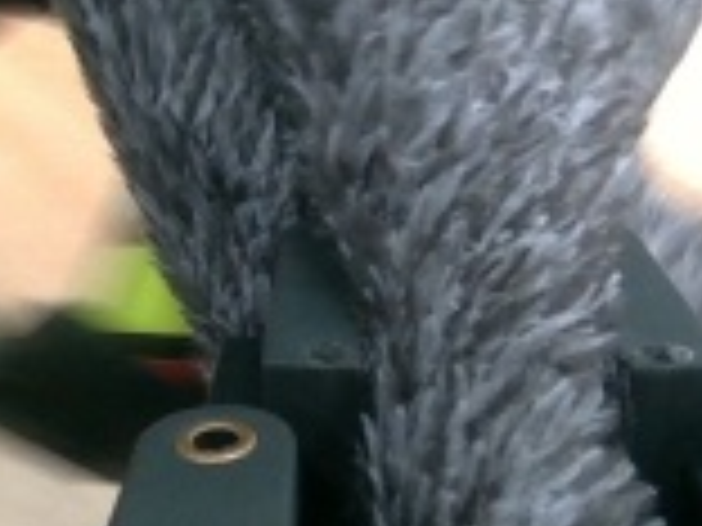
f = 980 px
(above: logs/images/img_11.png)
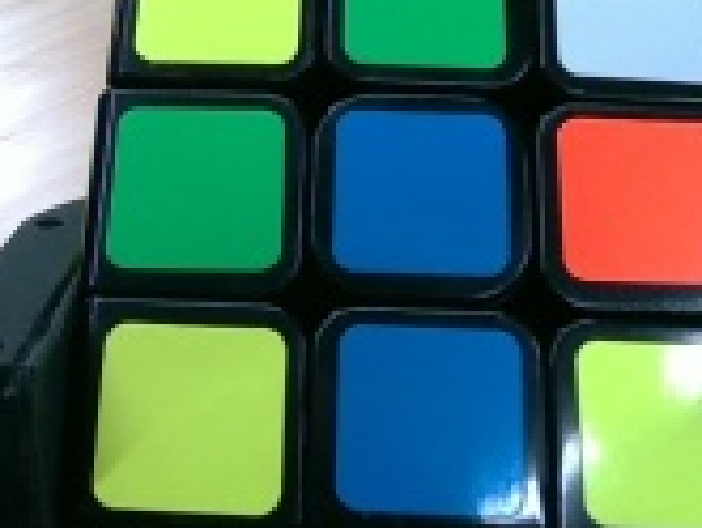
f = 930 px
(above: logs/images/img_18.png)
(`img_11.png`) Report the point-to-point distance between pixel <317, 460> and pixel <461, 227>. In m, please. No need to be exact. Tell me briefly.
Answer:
roughly 0.02 m
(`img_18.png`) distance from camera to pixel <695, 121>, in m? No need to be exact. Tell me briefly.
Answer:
Somewhere near 0.09 m.
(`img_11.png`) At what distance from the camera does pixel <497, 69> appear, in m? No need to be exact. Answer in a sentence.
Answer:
The depth is 0.08 m.
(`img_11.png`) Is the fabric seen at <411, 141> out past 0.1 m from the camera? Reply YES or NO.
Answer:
NO
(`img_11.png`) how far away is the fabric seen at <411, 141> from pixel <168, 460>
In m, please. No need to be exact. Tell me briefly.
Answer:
~0.03 m
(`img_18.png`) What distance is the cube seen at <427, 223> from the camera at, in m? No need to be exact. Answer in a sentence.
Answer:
It's 0.08 m away.
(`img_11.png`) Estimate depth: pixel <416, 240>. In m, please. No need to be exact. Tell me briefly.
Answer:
Around 0.08 m.
